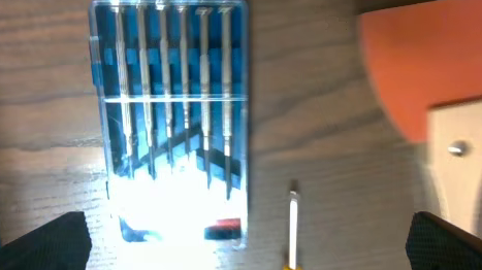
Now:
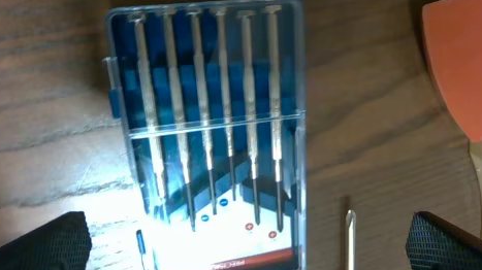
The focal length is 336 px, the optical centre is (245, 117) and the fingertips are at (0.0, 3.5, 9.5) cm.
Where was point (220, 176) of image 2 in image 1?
[177, 143]
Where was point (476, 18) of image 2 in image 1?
[411, 28]
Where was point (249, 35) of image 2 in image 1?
[206, 29]
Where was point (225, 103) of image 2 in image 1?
[184, 82]
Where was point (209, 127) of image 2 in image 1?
[170, 101]
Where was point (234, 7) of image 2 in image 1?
[196, 5]
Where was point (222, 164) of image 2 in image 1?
[179, 133]
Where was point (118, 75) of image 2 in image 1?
[98, 52]
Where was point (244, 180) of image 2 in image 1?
[197, 150]
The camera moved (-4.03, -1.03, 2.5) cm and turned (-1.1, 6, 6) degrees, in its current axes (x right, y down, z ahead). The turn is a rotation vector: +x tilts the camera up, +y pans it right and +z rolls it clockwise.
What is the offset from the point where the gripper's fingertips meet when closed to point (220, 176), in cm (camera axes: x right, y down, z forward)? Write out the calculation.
In image 1: (177, 143)
Lens distortion: small
Without the rotation = (177, 143) rotated by (1.1, -6, -6) degrees = (143, 146)
Disparity in x = 143 - 220 = -77 px
Pixels from centre = 143 - 245 = -102 px
Depth = (focal length * move right - pixels from centre * move ahead) / disparity = (336 * (-4.03) - (-102) * 2.5) / (-77) = (-1354.08 - (-255)) / (-77) = -1099.08 / (-77) = 14.3 cm
Right of the camera = (x - centre x) * depth / focal length = (220 - 245) * 14.3 / 336 = -1.1 cm
Down from the camera = (y - centre y) * depth / focal length = (176 - 117) * 14.3 / 336 = 2.5 cm
From the fingertips = (right, down, depth) - fingertips = (-1.1, 2.5, 14.3) - (0.0, 3.5, 9.5) = (-1.1, -1.0, 4.8) cm
Between the fingers? no
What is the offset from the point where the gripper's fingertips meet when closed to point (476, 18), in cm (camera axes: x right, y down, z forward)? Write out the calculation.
In image 1: (411, 28)
Lens distortion: small
Without the rotation = (411, 28) rotated by (1.1, -6, -6) degrees = (360, 11)
Disparity in x = 360 - 476 = -116 px
Pixels from centre = 360 - 245 = 115 px
Depth = (focal length * move right - pixels from centre * move ahead) / disparity = (336 * (-4.03) - 115 * 2.5) / (-116) = (-1354.08 - 287.5) / (-116) = -1641.58 / (-116) = 14.2 cm
Right of the camera = (x - centre x) * depth / focal length = (476 - 245) * 14.2 / 336 = 9.8 cm
Down from the camera = (y - centre y) * depth / focal length = (18 - 117) * 14.2 / 336 = -4.2 cm
From the fingertips = (right, down, depth) - fingertips = (9.8, -4.2, 14.2) - (0.0, 3.5, 9.5) = (9.8, -7.7, 4.7) cm
Between the fingers? no
